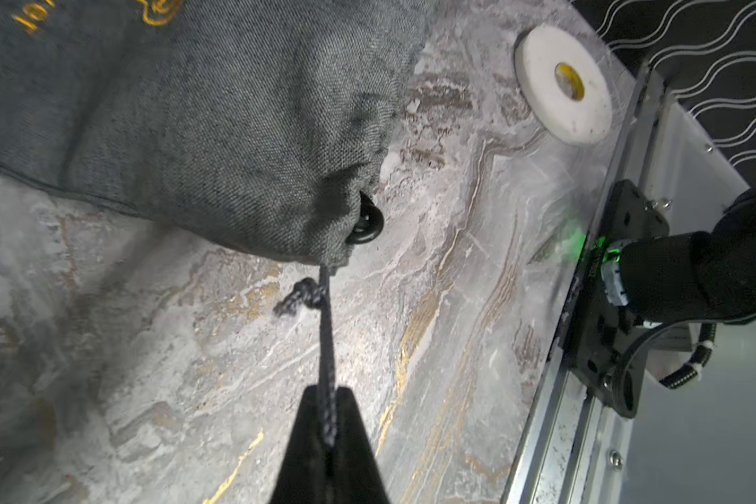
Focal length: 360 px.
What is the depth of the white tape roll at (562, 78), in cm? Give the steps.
True size ~ 12.2 cm
Edge pixels: (529, 31), (598, 140)
Size in pixels = sqrt((598 - 529)**2 + (140 - 31)**2) = 129 px
Depth = focal length * true size / size in pixels = 360 * 12.2 / 129 = 34.0 cm
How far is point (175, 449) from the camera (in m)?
0.17
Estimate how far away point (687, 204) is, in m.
0.39
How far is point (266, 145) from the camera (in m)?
0.15
